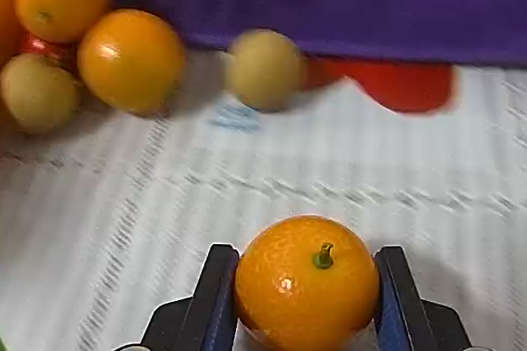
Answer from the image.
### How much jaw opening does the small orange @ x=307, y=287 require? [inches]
Looks like 1 in.

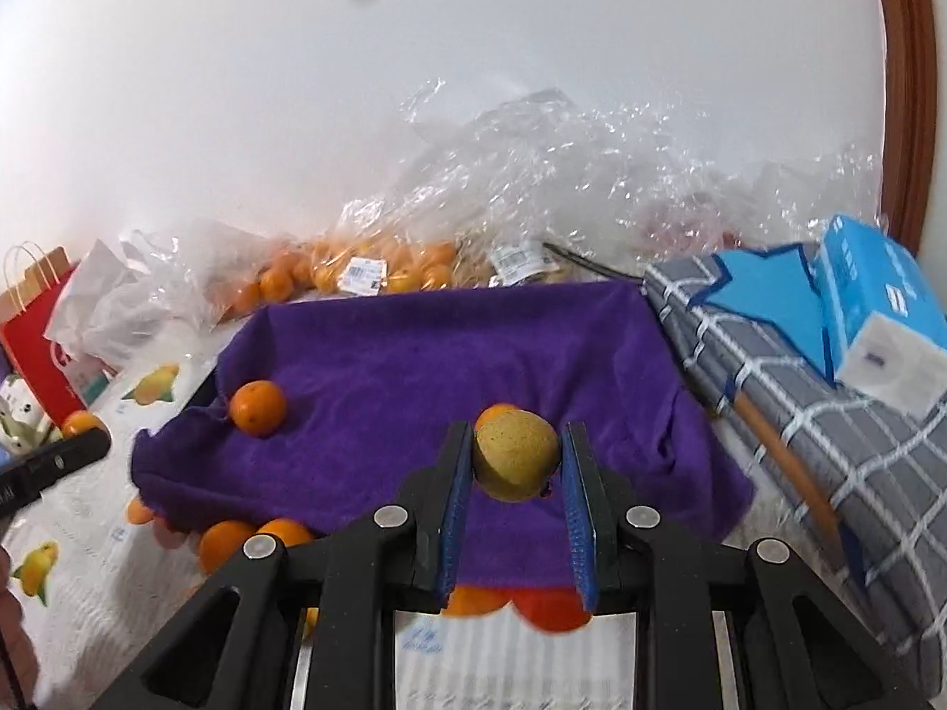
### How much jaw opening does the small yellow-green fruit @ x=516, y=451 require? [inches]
Looks like 1 in.

